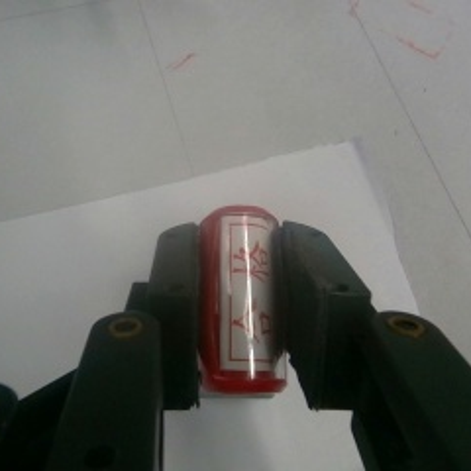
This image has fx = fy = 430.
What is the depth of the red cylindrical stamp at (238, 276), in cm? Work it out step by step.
Real span ≈ 4.0 cm
Edge pixels: (235, 206), (244, 392)
Span in the image = √((244 − 235)² + (392 − 206)²) = 186 px
Depth = focal length × real span / span in the image = 430 × 4.0 / 186 = 9.2 cm
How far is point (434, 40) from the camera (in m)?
0.19
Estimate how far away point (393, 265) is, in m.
0.15
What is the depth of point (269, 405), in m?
0.13
